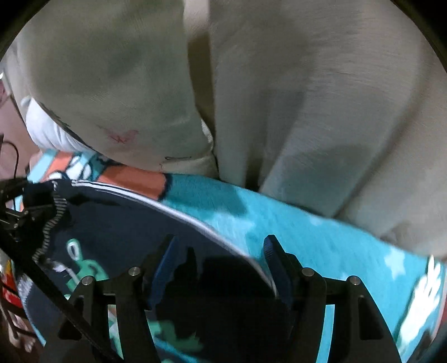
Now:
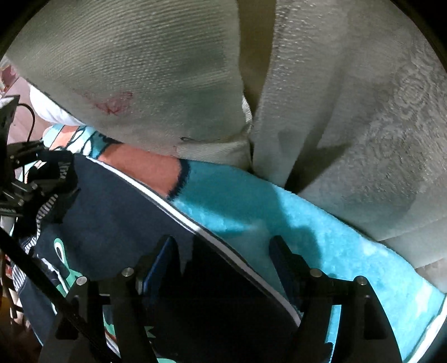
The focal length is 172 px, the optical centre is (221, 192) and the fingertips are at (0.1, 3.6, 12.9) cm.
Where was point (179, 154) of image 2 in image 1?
[164, 169]
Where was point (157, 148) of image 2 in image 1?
[147, 166]
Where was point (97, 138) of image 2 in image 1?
[95, 162]
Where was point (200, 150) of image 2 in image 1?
[179, 165]
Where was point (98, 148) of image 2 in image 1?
[97, 170]
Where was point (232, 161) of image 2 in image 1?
[202, 172]
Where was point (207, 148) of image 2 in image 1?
[184, 163]
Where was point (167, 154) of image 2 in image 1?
[155, 170]
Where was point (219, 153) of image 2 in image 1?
[192, 166]
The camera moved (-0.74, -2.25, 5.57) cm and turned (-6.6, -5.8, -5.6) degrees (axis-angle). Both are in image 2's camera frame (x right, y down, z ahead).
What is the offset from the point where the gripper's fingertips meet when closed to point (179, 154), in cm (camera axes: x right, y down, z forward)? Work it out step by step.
Same point in image 1: (164, 169)
Lens distortion: small
Without the rotation = (164, 169) rotated by (6.6, 5.8, 5.6) degrees = (185, 145)
Disparity in y = 145 - 154 = -9 px, too small to triangulate
Depth: about 14.5 cm
Right of the camera: about -3.7 cm
Down from the camera: about -3.3 cm
From the fingertips = (right, down, depth) - fingertips = (-3.7, -3.3, 14.5) - (0.1, 3.6, 12.9) = (-3.8, -6.9, 1.6) cm
Between the fingers? no
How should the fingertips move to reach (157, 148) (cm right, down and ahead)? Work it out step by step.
Same point in image 1: (147, 166)
Lens distortion: too large to triangulate
Depth: about 13.6 cm
Right of the camera: about -5.5 cm
Down from the camera: about -3.7 cm
From the fingertips = (right, down, depth) - fingertips = (-5.5, -3.7, 13.6) - (0.1, 3.6, 12.9) = (-5.6, -7.3, 0.7) cm
Between the fingers? no
